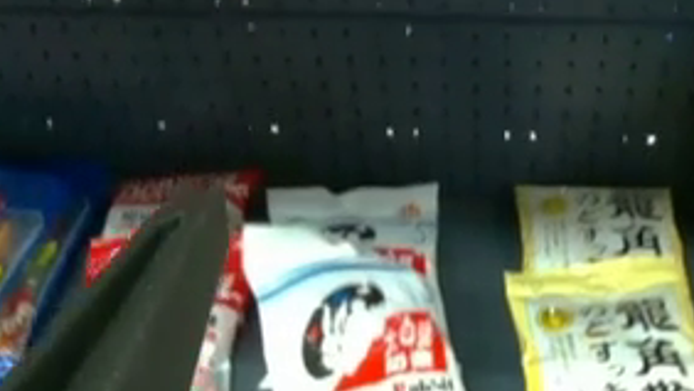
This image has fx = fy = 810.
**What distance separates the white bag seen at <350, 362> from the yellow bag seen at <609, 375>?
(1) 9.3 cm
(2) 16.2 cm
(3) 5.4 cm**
2

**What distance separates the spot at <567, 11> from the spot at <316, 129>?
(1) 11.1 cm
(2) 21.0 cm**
2

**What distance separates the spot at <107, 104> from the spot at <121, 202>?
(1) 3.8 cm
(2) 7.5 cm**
2

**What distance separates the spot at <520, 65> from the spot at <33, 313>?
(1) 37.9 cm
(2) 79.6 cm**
1

